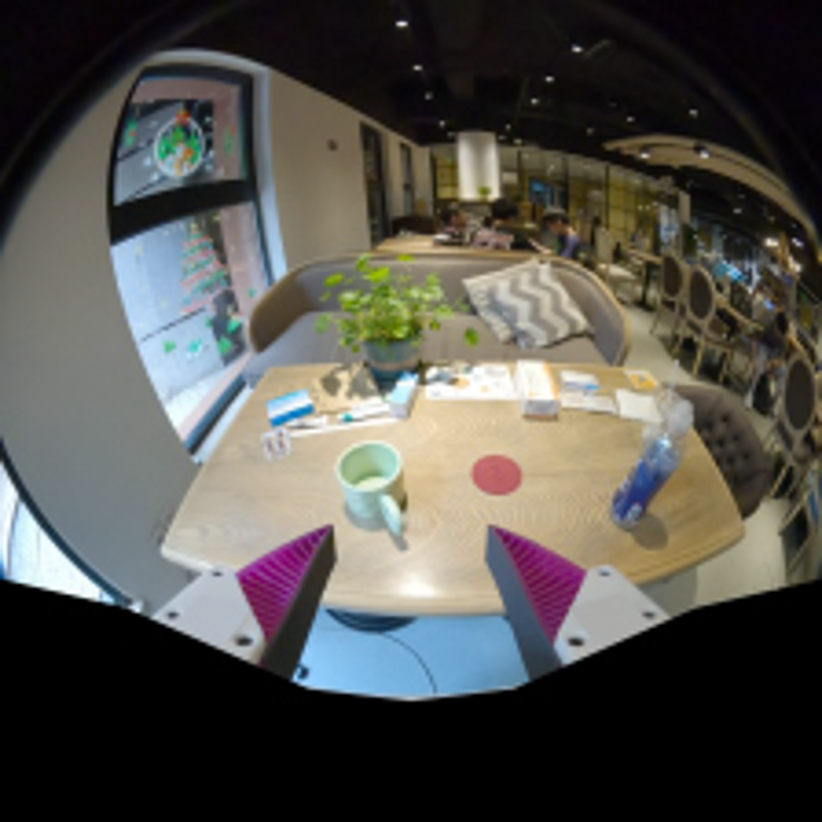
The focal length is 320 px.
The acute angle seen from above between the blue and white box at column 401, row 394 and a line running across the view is 76 degrees.
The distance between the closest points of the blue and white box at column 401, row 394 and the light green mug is 6.1 inches.
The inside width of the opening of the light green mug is 3.7 inches.
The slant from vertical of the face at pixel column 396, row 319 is 42 degrees.
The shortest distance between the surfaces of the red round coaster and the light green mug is 5.0 inches.
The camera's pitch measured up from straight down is 51 degrees.
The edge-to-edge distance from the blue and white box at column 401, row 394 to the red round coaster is 7.4 inches.
